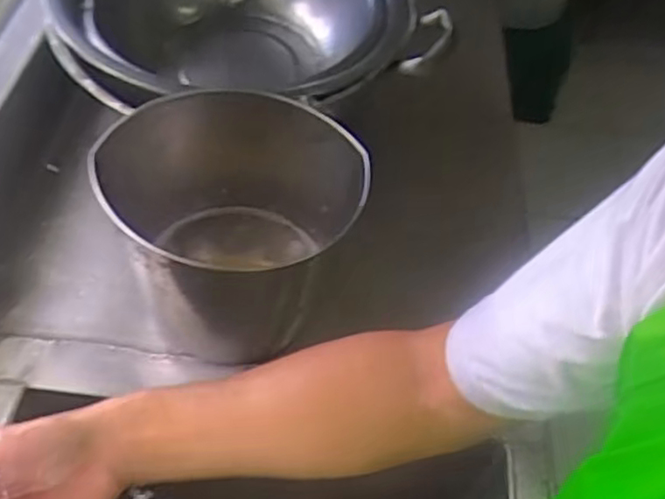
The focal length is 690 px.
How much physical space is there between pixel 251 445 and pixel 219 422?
0.028 m

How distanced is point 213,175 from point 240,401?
29.5 centimetres

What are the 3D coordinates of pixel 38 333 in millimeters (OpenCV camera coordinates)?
(-293, 84, 688)

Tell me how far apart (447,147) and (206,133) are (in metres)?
1.359

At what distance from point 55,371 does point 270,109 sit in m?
0.326

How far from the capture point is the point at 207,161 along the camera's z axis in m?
0.693

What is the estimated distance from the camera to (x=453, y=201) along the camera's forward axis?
2077 millimetres

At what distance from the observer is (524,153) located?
2173 mm

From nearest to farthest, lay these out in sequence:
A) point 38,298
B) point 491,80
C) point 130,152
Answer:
point 130,152
point 38,298
point 491,80

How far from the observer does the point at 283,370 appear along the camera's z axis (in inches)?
19.38

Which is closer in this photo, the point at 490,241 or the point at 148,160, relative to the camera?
the point at 148,160

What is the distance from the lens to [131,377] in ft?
2.202

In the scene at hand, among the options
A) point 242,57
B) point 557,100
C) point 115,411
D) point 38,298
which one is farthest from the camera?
point 557,100

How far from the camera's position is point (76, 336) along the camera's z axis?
0.688m

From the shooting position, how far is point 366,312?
2.127m

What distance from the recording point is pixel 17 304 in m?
0.708

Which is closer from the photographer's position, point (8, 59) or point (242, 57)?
point (8, 59)

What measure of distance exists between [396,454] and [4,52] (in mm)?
634

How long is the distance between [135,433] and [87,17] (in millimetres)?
510

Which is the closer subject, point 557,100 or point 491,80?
point 491,80

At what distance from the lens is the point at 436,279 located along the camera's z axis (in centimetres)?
218.4

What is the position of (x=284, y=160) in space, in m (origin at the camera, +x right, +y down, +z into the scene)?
(-0.049, -0.092, 0.716)

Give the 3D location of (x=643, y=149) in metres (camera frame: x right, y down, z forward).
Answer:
(1.036, -0.334, 2.319)
